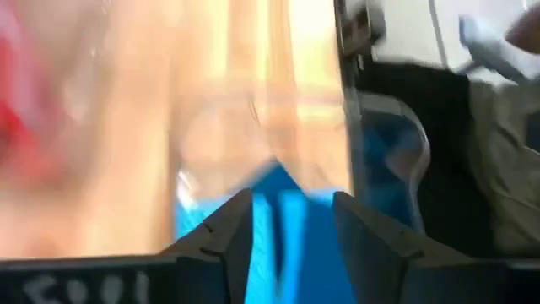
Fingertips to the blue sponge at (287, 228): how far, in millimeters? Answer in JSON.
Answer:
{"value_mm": 137}
